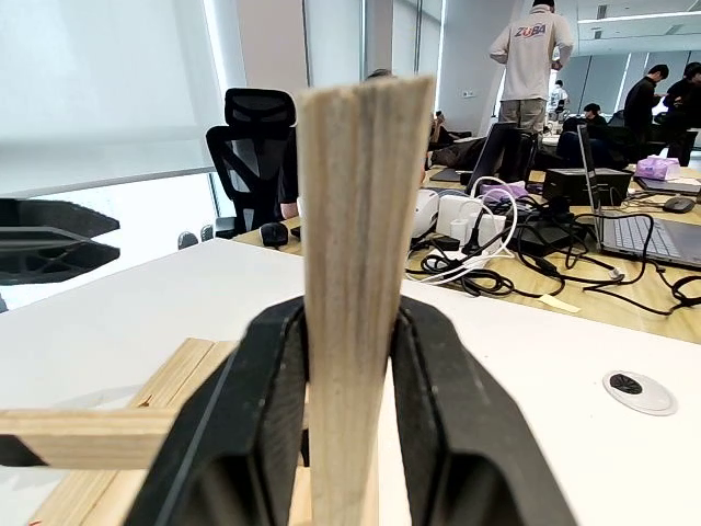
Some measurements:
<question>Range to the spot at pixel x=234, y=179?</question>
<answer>Roughly 150.4 cm.</answer>
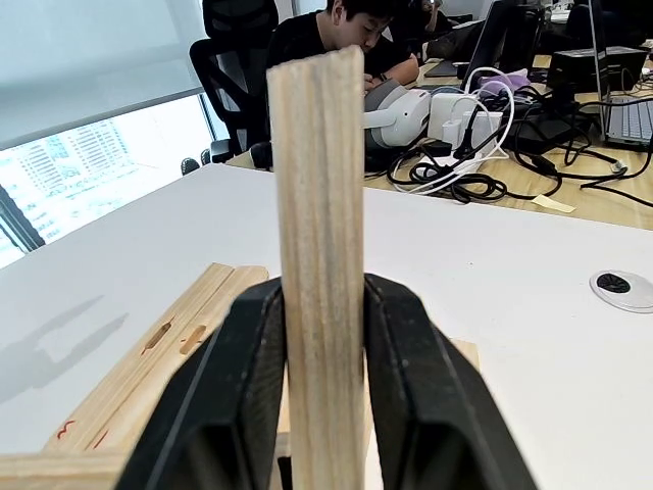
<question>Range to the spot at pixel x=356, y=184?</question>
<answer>Roughly 7.6 cm.</answer>
